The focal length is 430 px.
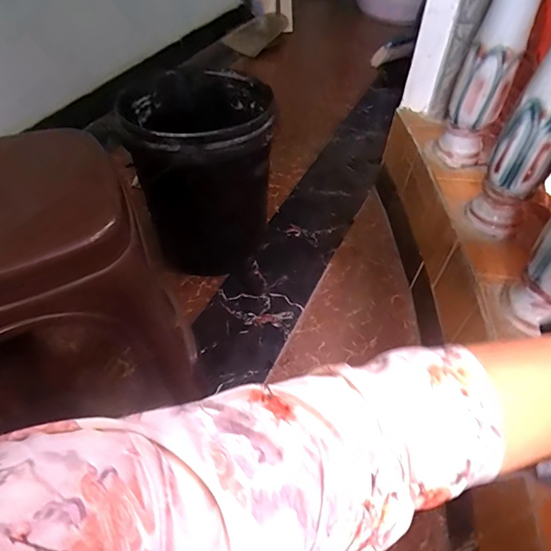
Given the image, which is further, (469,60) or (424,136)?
(424,136)

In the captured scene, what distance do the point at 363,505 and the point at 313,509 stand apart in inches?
1.39

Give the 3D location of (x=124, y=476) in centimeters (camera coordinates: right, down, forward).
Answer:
(-5.5, 7.3, 15.8)

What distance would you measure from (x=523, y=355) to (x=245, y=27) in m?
2.18

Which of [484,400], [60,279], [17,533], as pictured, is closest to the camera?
[17,533]

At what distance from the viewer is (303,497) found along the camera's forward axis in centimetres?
19.2

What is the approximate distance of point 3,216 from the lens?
598 millimetres

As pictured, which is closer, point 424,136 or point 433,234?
point 433,234

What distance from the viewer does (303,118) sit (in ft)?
5.18

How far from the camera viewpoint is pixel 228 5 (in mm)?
1973

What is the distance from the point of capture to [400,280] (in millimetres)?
1018

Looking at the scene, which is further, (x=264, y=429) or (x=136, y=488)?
(x=264, y=429)

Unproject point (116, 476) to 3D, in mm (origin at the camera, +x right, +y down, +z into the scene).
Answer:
(-57, 72, 156)

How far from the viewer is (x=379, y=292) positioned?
1.00m

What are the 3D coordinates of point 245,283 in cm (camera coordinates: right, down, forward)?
(-6.7, 1.8, 97.9)

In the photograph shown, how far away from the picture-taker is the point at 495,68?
2.544 feet

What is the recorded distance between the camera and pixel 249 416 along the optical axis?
8.23 inches

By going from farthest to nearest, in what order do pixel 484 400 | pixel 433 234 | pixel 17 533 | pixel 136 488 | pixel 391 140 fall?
pixel 391 140, pixel 433 234, pixel 484 400, pixel 136 488, pixel 17 533

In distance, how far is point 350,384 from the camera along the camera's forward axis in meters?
0.25

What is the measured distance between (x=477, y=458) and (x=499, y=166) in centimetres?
59.0

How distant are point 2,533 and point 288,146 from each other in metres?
1.38

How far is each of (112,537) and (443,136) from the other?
3.160 feet

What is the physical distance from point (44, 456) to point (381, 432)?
0.16 meters
